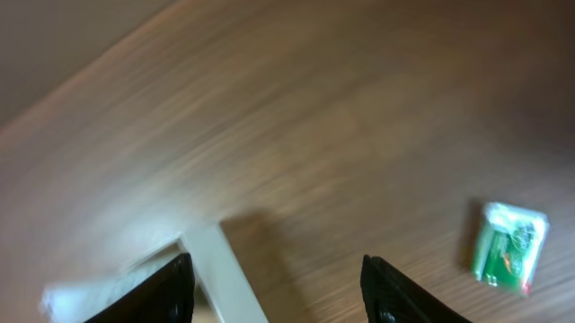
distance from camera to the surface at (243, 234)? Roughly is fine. 414mm
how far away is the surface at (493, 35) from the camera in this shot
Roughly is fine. 366mm
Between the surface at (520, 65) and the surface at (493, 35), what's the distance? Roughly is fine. 50mm
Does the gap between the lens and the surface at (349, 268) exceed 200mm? yep
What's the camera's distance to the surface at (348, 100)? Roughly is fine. 398mm
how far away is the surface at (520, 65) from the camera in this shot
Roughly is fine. 358mm
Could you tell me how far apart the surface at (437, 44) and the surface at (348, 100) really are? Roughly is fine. 134mm
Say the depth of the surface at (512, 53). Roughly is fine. 361mm
